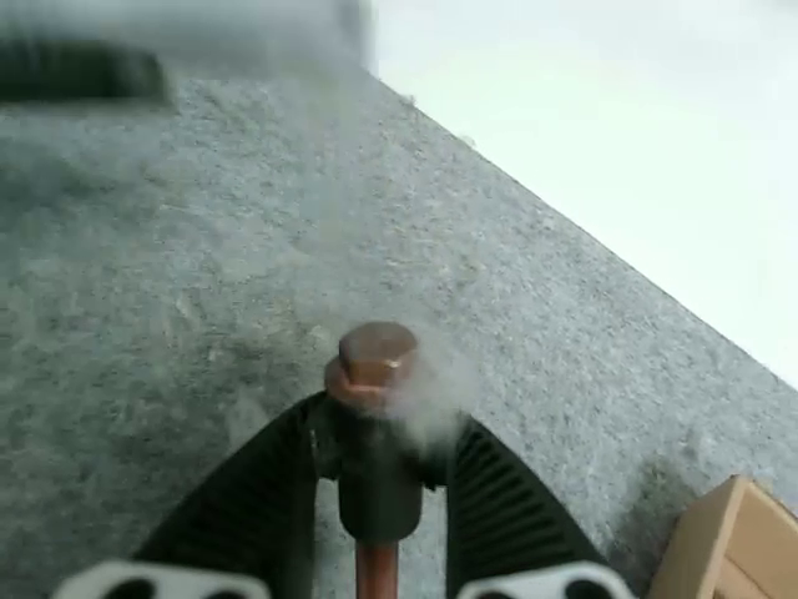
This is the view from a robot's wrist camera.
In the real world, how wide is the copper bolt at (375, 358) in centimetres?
1.5 cm

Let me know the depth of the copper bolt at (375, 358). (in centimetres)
11.1 cm

